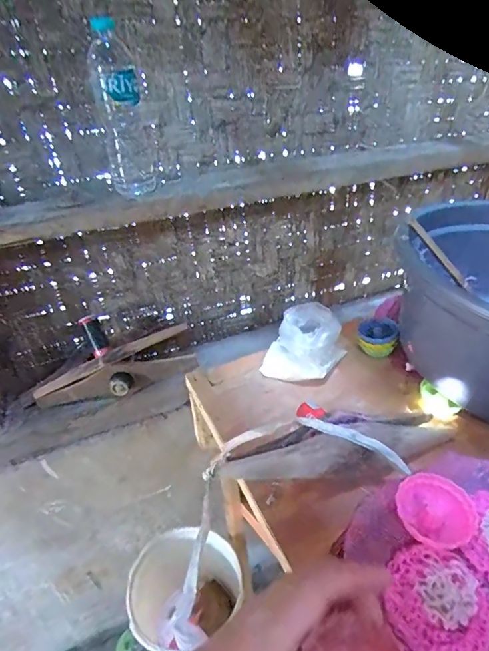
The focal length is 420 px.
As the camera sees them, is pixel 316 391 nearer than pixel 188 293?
Yes

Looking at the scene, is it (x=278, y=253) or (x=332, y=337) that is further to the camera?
(x=278, y=253)

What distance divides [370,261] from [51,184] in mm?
691

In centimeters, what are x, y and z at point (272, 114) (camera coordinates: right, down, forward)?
(5.0, -38.0, 75.2)

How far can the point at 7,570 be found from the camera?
2.939 feet

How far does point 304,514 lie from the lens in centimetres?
48.7

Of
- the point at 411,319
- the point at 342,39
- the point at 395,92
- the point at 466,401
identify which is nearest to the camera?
the point at 466,401

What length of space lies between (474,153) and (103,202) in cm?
72.5

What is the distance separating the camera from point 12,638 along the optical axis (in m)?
0.988

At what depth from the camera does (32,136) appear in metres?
0.657

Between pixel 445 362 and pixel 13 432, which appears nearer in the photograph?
pixel 445 362

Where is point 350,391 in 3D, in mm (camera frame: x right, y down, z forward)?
(159, 99, 627)

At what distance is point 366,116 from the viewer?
2.686 feet

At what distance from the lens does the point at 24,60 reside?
58.3 cm

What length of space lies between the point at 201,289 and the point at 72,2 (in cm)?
49.3

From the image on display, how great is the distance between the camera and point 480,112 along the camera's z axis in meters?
0.894

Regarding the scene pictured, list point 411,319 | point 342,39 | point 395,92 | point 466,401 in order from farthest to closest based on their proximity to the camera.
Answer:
point 395,92 > point 342,39 > point 411,319 > point 466,401

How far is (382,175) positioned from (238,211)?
28.5 centimetres

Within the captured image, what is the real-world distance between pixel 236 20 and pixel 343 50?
0.207m

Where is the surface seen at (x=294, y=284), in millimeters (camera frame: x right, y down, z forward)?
(114, -93, 943)

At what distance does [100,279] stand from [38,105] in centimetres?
29.3

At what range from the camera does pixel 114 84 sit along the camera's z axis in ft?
1.882

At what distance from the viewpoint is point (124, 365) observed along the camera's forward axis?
2.530 feet
